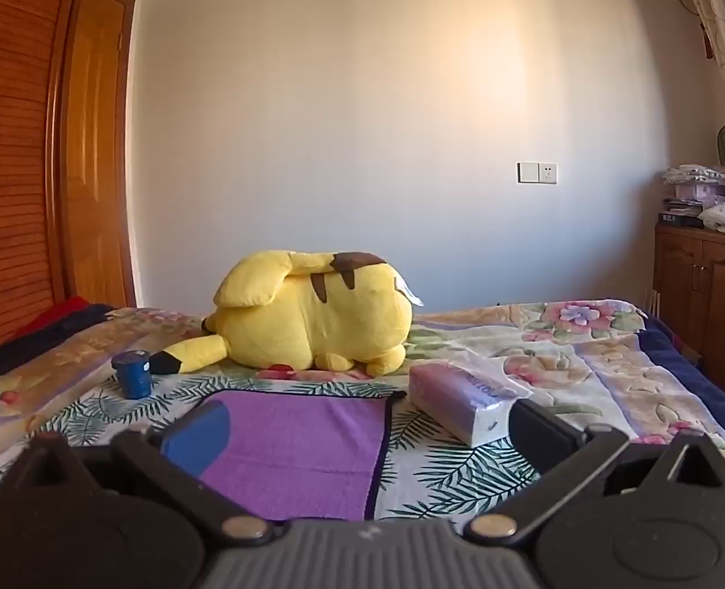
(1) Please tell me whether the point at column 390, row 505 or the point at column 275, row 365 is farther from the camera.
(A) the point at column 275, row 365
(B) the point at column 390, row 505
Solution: A
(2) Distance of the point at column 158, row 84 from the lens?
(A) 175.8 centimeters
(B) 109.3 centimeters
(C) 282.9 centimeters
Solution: A
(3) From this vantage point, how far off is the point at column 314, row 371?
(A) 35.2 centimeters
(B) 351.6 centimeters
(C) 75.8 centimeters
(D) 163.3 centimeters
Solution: C
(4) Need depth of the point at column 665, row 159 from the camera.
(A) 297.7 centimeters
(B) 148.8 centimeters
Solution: B
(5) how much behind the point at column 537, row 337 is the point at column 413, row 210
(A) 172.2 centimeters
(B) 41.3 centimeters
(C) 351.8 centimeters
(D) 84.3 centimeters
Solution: D
